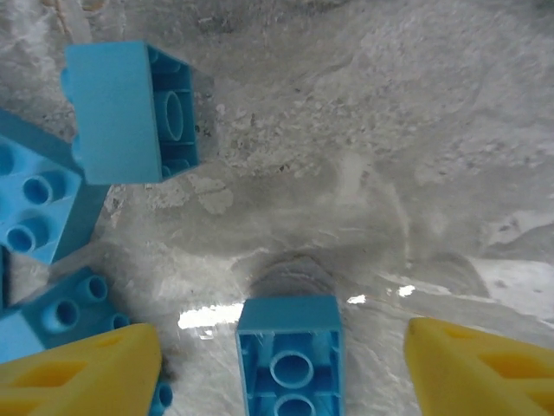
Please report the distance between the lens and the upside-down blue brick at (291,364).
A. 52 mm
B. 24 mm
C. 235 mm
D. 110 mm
D.
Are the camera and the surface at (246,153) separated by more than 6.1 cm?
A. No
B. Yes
B.
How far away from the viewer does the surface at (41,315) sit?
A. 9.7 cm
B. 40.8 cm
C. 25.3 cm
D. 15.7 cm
A.
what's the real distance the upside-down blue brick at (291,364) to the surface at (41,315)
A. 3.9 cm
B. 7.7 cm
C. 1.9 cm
B.
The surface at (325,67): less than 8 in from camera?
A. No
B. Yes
B.
